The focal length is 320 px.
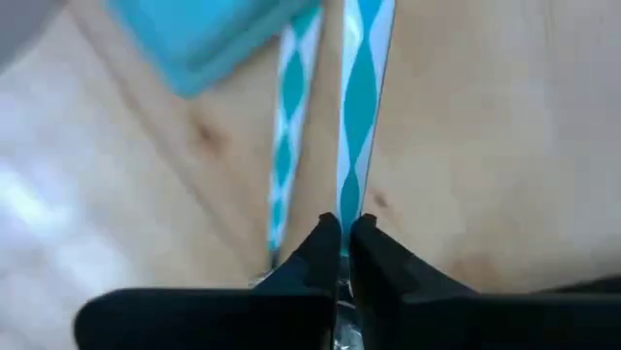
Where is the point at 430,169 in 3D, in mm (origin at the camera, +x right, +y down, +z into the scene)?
(58, -5, 155)

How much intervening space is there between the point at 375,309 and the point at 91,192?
0.209 meters

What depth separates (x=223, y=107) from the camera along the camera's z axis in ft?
0.528

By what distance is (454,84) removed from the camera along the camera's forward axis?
0.136m

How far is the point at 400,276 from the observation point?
6.4cm

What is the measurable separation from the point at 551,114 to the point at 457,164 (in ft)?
0.141

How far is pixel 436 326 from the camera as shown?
44 millimetres

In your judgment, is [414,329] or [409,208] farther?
[409,208]

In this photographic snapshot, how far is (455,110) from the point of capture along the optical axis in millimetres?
141

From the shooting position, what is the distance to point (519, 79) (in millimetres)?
131

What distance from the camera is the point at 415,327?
50mm

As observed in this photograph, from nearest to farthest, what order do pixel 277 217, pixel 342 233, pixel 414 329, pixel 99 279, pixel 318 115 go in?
pixel 414 329 < pixel 342 233 < pixel 318 115 < pixel 277 217 < pixel 99 279

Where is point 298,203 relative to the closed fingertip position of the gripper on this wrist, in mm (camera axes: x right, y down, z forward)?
(-18, -6, 68)

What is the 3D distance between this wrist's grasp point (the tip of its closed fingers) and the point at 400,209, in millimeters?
68

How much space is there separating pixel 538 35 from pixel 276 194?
0.139 m

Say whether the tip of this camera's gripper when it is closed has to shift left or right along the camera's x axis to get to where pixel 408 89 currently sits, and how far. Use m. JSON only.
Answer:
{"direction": "right", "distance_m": 0.033}

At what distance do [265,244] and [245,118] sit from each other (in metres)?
0.079

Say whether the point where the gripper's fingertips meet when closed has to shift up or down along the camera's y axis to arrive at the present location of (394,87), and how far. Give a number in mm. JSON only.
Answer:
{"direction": "up", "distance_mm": 60}

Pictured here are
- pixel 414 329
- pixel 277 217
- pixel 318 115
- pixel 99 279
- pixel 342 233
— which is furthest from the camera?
pixel 99 279

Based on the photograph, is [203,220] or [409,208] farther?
[203,220]

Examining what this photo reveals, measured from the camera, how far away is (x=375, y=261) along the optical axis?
7.1cm

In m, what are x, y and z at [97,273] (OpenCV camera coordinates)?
(-0.166, 0.072, 0.239)

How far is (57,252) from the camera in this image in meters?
0.237

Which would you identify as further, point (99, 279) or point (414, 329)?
point (99, 279)

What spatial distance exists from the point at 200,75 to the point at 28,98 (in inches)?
4.93

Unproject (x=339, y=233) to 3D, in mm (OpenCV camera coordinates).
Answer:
(7, 15, 88)

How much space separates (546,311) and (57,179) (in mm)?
259
